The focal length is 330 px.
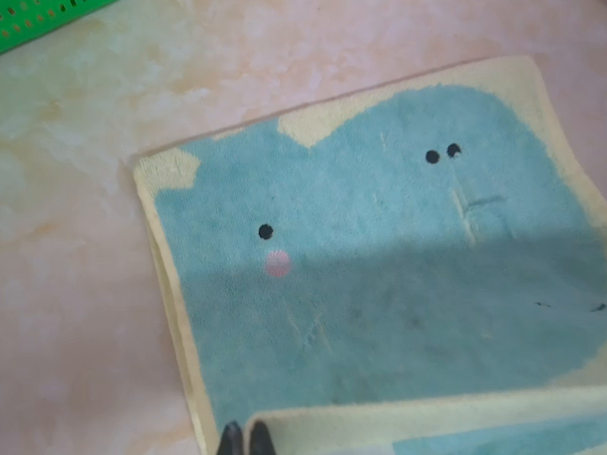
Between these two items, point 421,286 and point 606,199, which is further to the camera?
point 606,199

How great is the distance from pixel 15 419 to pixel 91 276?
81 mm

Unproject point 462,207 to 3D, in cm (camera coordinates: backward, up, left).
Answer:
(-21.9, 1.0, -9.1)

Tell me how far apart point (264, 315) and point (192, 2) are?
20.3 centimetres

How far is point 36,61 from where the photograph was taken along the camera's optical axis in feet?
0.64

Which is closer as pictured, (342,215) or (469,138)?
(342,215)

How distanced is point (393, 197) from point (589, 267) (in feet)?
0.39

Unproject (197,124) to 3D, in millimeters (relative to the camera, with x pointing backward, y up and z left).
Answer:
(-207, 61, 69)

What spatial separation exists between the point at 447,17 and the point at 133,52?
0.713ft

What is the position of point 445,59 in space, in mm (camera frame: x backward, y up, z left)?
(-255, 105, -92)

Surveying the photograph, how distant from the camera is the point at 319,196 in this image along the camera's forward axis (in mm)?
203

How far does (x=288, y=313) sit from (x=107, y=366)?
10.4 centimetres

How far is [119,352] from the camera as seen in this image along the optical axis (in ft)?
0.55

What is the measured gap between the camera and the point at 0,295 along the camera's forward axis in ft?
0.52

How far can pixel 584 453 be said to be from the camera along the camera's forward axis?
20.9 centimetres

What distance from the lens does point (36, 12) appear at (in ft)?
0.58

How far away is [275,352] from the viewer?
176mm

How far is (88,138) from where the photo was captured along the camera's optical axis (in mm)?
191

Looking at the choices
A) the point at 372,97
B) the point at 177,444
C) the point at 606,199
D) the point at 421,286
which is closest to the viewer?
the point at 177,444

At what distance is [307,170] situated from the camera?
8.08 inches

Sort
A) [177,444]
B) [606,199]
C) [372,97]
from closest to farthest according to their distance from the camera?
[177,444] → [372,97] → [606,199]

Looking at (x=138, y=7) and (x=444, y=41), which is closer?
(x=138, y=7)

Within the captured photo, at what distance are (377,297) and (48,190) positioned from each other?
0.20m
